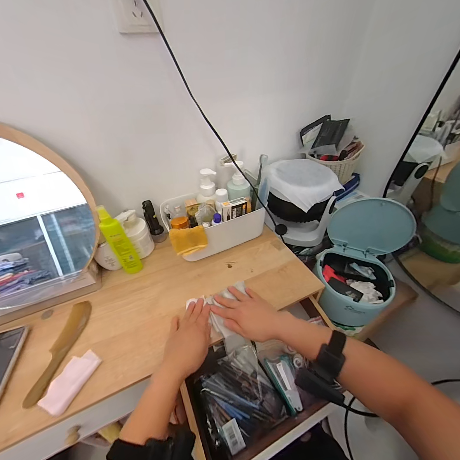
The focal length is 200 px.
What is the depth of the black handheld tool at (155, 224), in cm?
63.1
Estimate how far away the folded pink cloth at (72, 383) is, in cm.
38.2
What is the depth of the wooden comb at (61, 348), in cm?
43.8
